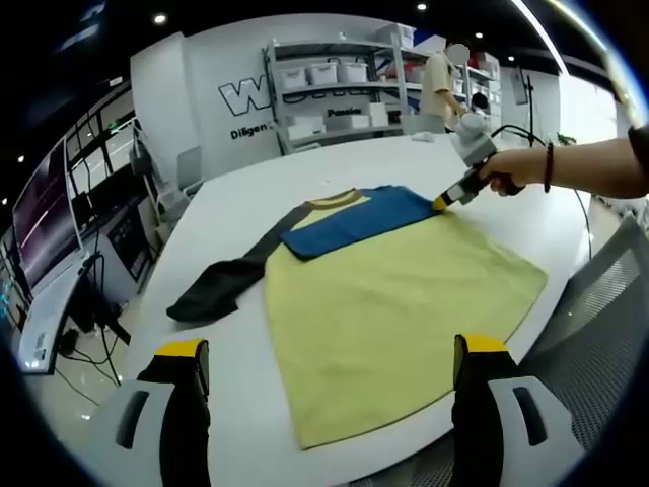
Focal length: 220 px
the camera and the table located at x=243, y=193 less than 44 cm apart?
no

distance camera the point at x=333, y=390
(in centimetres) Number only.
16.1

The table located at x=243, y=193 to the point at x=487, y=381, how far in centimetres? Number only.
71.3

Would the point at x=182, y=182 be farther from the viewpoint than the point at x=448, y=363?
yes

does the point at x=328, y=232 sit closer to the lens than the point at x=347, y=372 does
no

closer one? the point at x=161, y=227 / the point at x=487, y=381
point at x=487, y=381

